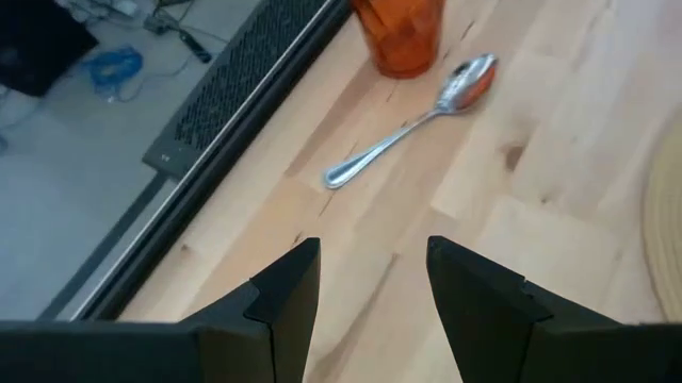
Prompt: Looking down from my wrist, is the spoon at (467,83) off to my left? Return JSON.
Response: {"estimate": false}

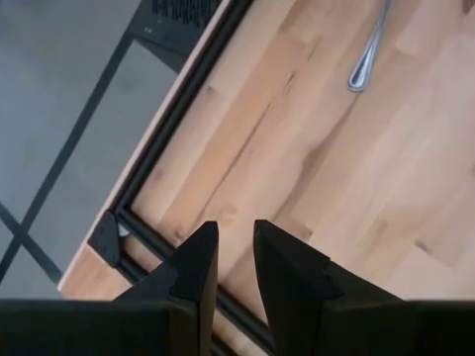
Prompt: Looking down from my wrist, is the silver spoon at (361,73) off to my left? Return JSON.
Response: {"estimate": false}

